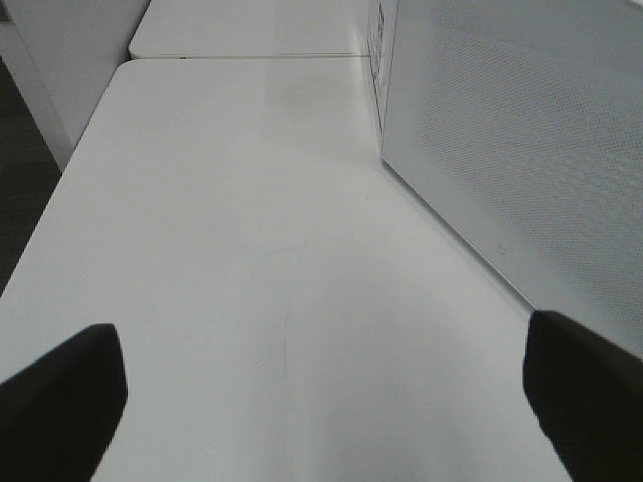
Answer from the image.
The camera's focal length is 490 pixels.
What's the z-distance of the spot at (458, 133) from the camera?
41.0 cm or so.

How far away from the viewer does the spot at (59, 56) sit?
Close to 53.4 cm.

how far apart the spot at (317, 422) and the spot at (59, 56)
Somewhere around 45.8 cm.

